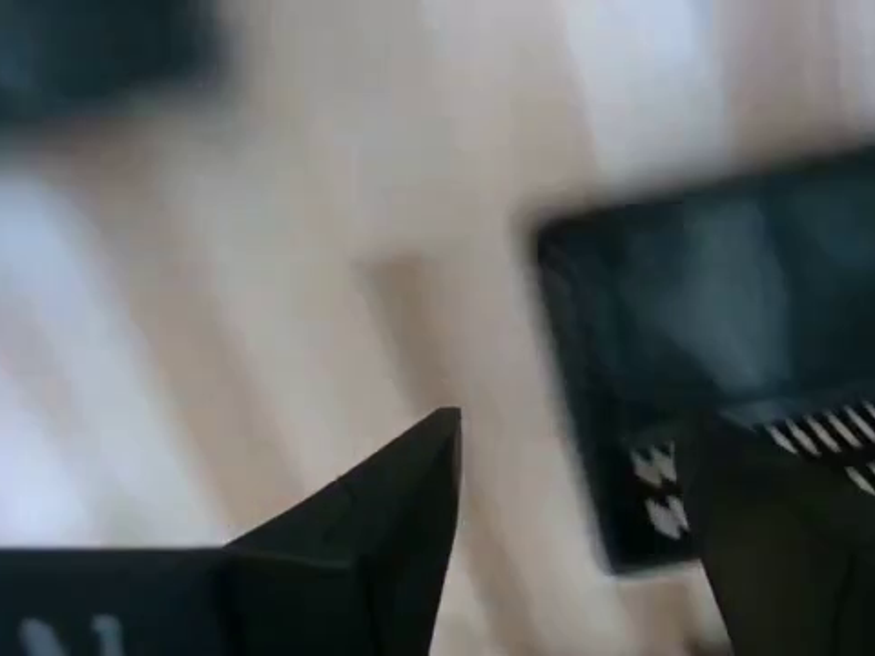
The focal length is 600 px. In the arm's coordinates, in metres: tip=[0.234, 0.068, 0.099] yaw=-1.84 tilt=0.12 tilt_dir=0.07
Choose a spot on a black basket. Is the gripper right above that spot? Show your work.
Black basket: at (839, 299)
Going straight down, the gripper lands at: (552, 311)
Offset right in the image: about 0.104 m
Offset up in the image: about 0.003 m
Image right, in the arm's axes = (cos(yaw), sin(yaw)) = (cos(-1.84), sin(-1.84)) = (-0.266, -0.964)
Image up, in the arm's axes = (-sin(yaw), cos(yaw)) = (0.964, -0.266)
Move = offset right * image right + offset up * image up = 0.104 * (-0.266, -0.964) + 0.003 * (0.964, -0.266) = (-0.025, -0.101) m
Goal = tip + move = (0.234, 0.068) + (-0.025, -0.101) = (0.209, -0.033) m
Distance to move = sqrt((-0.025)^2 + (-0.101)^2) = 0.104 m
Lined up (within 0.02 m)? 0.104 >= 0.02, so no
